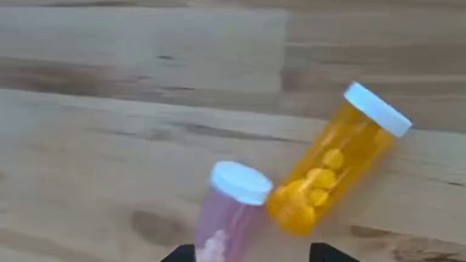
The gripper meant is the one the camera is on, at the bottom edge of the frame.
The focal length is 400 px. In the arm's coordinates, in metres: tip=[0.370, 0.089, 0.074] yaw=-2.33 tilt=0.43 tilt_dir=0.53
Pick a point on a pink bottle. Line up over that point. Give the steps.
Pink bottle: at (226, 221)
Where the gripper would land: (306, 203)
Offset right in the picture ≈ -0.041 m
Offset up in the picture ≈ -0.017 m
Picture right, in the arm's axes = (cos(yaw), sin(yaw)) = (cos(-2.33), sin(-2.33)) = (-0.688, -0.725)
Picture up, in the arm's axes = (-sin(yaw), cos(yaw)) = (0.725, -0.688)
Move = offset right × picture right + offset up × picture up = -0.041 × (-0.688, -0.725) + (-0.017) × (0.725, -0.688) = (0.016, 0.041) m
New position = tip + move = (0.370, 0.089) + (0.016, 0.041) = (0.386, 0.130) m
Length of the move = √(0.016² + 0.041²) = 0.044 m
Lined up to begin with (within 0.02 m)? 0.044 ≥ 0.02, so no
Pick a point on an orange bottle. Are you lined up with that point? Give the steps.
Orange bottle: at (336, 161)
Where the gripper would land: (306, 203)
Offset right in the picture ≈ 0.010 m
Offset up in the picture ≈ 0.017 m
Picture right, in the arm's axes = (cos(yaw), sin(yaw)) = (cos(-2.33), sin(-2.33)) = (-0.688, -0.725)
Picture up, in the arm's axes = (-sin(yaw), cos(yaw)) = (0.725, -0.688)
Move = offset right × picture right + offset up × picture up = 0.010 × (-0.688, -0.725) + 0.017 × (0.725, -0.688) = (0.005, -0.019) m
New position = tip + move = (0.370, 0.089) + (0.005, -0.019) = (0.375, 0.070) m
Length of the move = √(0.005² + (-0.019)²) = 0.01965 m
Lined up (within 0.02 m)? 0.01965 < 0.02, so yes
